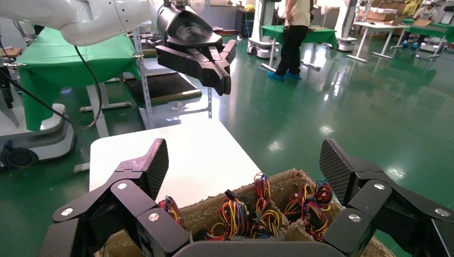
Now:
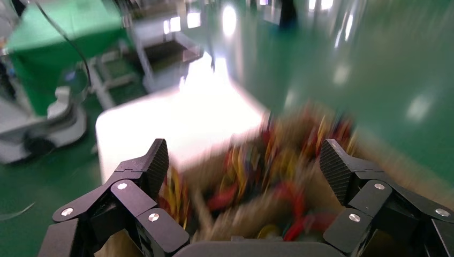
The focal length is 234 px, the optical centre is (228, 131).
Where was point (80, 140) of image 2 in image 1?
[63, 157]
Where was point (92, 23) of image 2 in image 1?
[106, 51]
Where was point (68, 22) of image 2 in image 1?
[83, 45]
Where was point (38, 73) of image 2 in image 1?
[42, 87]
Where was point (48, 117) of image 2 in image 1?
[40, 130]
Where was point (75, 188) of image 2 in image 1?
[48, 207]
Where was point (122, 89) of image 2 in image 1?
[117, 112]
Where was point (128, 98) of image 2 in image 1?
[121, 122]
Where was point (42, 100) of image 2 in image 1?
[39, 114]
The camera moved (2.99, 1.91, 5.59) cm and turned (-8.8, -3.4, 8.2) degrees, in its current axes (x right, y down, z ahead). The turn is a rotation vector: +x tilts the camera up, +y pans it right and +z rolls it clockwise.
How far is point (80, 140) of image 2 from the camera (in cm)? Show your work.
In image 1: (63, 157)
Lens distortion: small
Corrected for the turn = (63, 157) rotated by (8.8, 3.4, -8.2) degrees = (87, 142)
Disparity in x = 87 - 80 = 7 px, too small to triangulate
Depth by eye ~ 194.6 cm
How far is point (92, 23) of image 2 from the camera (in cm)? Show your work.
In image 1: (106, 51)
Lens distortion: small
Corrected for the turn = (106, 51) rotated by (8.8, 3.4, -8.2) degrees = (103, 30)
Disparity in x = 103 - 92 = 11 px
Pixels from centre = 103 - 228 = -125 px
Depth = (focal length * move right - pixels from centre * move ahead) / disparity = (234 * 2.99 - (-125) * 5.59) / 11 = (699.66 - (-698.75)) / 11 = 1398.41 / 11 = 127.1 cm
